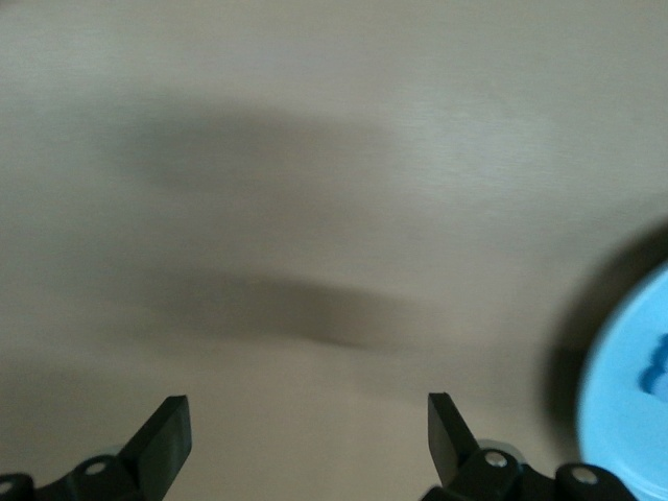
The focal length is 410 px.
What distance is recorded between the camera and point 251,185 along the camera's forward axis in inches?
7.99

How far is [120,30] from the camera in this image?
0.187 m

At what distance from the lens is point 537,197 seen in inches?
7.89

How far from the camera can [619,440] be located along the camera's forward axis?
8.78 inches

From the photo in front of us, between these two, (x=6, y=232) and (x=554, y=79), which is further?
(x=6, y=232)

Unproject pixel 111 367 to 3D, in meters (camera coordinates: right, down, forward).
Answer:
(-0.129, 0.066, 0.230)

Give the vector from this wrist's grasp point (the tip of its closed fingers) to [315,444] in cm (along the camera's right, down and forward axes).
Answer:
(-0.1, 5.4, 7.5)

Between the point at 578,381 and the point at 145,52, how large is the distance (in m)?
0.282

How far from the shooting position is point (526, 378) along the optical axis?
22.4 centimetres

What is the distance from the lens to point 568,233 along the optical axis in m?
0.204

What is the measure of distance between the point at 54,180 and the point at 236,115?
0.330 ft

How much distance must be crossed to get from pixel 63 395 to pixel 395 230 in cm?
21.5

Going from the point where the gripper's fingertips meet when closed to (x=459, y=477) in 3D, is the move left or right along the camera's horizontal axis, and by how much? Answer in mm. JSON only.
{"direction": "right", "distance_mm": 41}

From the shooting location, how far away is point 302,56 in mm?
188

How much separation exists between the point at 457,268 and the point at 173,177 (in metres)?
0.152

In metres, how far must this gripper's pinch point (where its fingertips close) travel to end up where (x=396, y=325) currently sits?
0.073

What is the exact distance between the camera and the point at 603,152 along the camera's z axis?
19.4 cm

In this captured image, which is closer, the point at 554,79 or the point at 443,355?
the point at 554,79

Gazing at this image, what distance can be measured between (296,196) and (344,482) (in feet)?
0.573

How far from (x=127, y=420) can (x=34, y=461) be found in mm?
69

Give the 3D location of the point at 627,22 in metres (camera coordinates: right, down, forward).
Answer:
(0.131, -0.104, 0.181)

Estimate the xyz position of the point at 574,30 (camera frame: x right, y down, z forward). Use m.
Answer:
(0.108, -0.101, 0.182)

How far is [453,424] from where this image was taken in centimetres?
12.3

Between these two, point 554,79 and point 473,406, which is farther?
point 473,406

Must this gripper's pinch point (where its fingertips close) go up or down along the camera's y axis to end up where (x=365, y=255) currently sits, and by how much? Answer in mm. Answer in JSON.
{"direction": "up", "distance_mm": 58}
